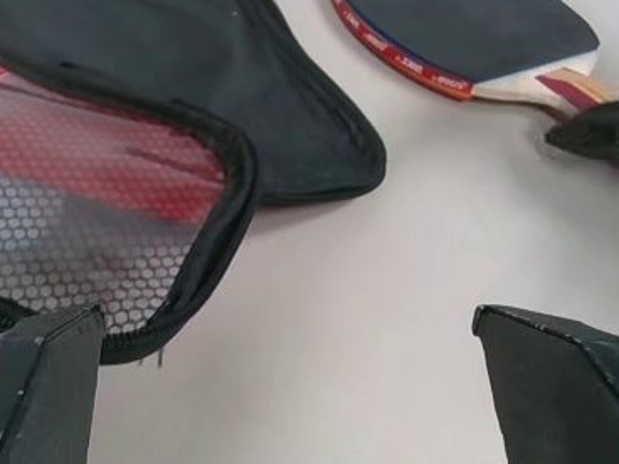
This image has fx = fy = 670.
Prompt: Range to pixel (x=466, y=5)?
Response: 40.6 cm.

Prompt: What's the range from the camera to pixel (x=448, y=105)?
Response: 35.6 cm.

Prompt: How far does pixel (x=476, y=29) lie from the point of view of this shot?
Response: 38.9 cm.

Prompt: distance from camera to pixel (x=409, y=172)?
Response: 31.0 cm.

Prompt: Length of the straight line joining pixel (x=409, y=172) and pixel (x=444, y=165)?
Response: 2.0 cm.

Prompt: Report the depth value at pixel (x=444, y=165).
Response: 31.9 cm.

